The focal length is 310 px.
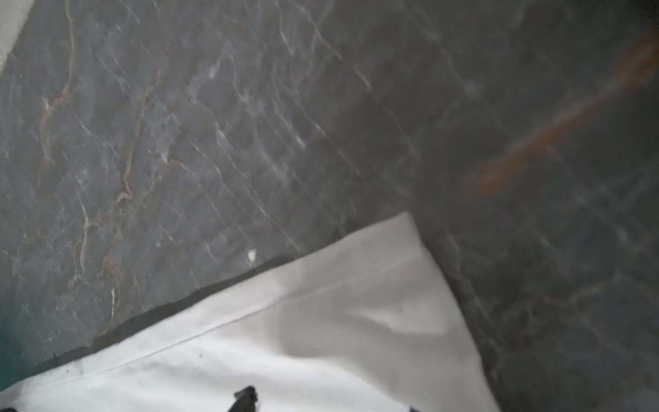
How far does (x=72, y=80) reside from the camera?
0.170m

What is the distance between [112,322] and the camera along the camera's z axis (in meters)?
0.180

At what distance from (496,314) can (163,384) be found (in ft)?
0.532

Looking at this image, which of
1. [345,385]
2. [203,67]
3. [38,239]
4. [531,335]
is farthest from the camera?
[38,239]

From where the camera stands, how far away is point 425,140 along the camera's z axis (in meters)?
0.084

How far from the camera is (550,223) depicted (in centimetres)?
7.1

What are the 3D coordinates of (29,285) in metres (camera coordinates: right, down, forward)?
(-0.221, 0.056, 0.236)

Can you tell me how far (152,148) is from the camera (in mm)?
143

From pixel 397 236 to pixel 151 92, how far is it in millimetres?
119

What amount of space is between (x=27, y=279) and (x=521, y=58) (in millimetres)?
323

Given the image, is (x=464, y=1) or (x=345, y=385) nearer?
(x=464, y=1)

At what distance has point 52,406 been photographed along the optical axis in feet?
0.779

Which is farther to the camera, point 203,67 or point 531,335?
point 203,67

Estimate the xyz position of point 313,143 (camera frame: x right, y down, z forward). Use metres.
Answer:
(-0.005, -0.018, 0.101)

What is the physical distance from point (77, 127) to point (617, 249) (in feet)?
0.746

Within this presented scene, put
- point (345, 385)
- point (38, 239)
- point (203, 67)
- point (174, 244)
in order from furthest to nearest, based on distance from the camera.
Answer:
point (38, 239) > point (174, 244) > point (203, 67) > point (345, 385)

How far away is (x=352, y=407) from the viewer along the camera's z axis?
9.8 centimetres

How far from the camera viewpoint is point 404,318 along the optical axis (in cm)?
9.0

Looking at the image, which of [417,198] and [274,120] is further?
[274,120]

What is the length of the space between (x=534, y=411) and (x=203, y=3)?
15.8 cm

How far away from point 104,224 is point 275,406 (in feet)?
0.423

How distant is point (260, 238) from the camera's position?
0.384 ft

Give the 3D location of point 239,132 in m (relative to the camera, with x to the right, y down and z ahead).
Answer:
(-0.032, -0.024, 0.117)
